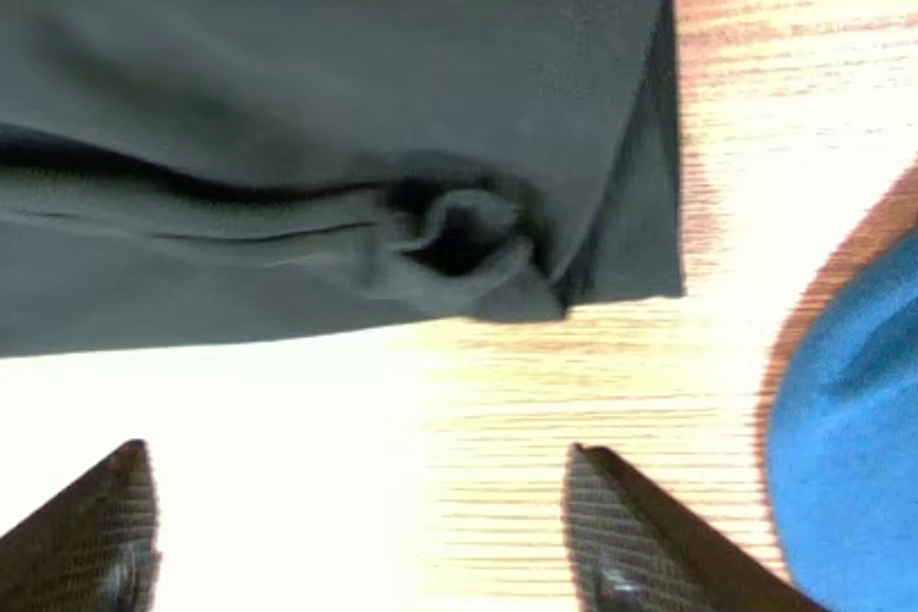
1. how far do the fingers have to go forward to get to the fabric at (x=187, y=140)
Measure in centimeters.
13.4 centimeters in the pointing direction.
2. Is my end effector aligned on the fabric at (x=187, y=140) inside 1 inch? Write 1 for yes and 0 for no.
0
